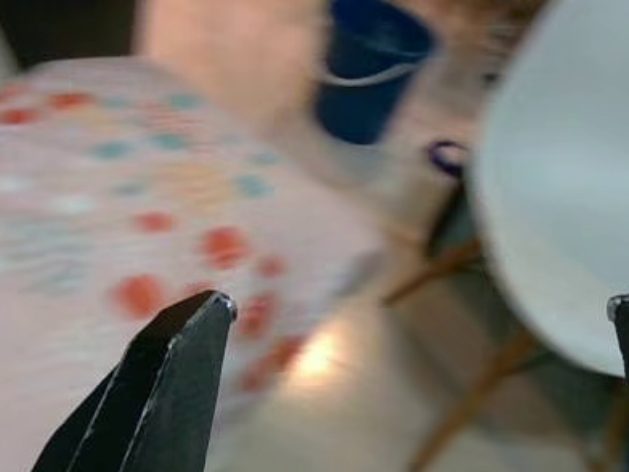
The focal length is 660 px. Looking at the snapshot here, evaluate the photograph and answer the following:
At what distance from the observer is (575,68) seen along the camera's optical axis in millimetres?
858

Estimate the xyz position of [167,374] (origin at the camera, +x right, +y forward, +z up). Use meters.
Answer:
(-0.019, 0.086, -0.018)

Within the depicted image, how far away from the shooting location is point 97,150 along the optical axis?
48.5 cm

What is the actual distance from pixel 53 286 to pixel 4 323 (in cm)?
3.6

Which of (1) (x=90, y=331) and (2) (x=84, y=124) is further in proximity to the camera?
(2) (x=84, y=124)

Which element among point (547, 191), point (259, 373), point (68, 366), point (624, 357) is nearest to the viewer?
point (624, 357)

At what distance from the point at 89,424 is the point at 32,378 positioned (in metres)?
0.308

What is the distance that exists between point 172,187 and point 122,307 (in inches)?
4.76

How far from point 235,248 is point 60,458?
418 mm

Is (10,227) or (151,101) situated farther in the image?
(151,101)

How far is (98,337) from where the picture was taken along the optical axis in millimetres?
389

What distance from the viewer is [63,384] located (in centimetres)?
36.2

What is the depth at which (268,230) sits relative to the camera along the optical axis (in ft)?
1.730

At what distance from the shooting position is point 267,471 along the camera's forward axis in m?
0.928

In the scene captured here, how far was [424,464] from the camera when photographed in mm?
963

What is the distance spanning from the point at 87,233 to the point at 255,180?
0.164 m

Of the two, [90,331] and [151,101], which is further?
[151,101]

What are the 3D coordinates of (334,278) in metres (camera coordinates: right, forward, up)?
(0.017, 0.549, -0.035)

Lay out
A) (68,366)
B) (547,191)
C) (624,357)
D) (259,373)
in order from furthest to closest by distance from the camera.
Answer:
(547,191) > (259,373) > (68,366) > (624,357)

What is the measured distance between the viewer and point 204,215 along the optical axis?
0.496 m

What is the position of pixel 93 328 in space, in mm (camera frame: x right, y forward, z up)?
(-126, 391, -53)

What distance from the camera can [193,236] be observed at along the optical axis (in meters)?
0.476

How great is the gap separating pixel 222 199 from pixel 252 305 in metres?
0.095
